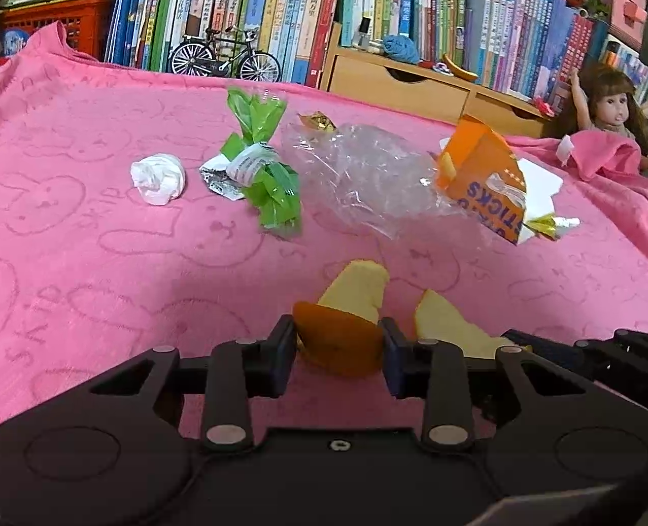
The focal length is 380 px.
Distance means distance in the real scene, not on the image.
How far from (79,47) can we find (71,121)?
0.23 meters

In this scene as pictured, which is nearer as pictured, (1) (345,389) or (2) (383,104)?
(1) (345,389)

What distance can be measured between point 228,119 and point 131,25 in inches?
11.06

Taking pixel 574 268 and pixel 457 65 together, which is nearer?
pixel 574 268

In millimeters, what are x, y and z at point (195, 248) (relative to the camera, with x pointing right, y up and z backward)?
(-78, 8, -221)

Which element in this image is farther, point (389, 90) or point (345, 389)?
point (389, 90)

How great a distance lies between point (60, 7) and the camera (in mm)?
371

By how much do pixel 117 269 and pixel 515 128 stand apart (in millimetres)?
672

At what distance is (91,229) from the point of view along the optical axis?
21.0 centimetres

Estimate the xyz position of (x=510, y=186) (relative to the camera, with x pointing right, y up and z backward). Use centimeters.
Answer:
(16.2, 6.5, -29.6)

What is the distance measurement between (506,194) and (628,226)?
277 mm

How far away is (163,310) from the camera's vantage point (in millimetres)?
180

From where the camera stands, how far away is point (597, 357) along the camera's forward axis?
14.5 cm

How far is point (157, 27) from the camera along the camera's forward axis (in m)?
0.47

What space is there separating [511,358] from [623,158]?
0.61 meters

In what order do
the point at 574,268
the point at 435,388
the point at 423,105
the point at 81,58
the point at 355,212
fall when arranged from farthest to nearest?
the point at 423,105
the point at 81,58
the point at 574,268
the point at 355,212
the point at 435,388

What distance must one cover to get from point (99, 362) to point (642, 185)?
65.5 cm

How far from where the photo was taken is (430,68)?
56.2cm

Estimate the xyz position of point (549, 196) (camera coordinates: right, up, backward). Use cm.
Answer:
(24.8, 7.0, -36.0)

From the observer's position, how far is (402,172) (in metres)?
0.26

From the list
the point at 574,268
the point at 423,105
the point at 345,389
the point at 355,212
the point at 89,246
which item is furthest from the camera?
the point at 423,105

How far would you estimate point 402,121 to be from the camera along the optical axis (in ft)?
1.75

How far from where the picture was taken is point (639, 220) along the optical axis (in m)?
0.38
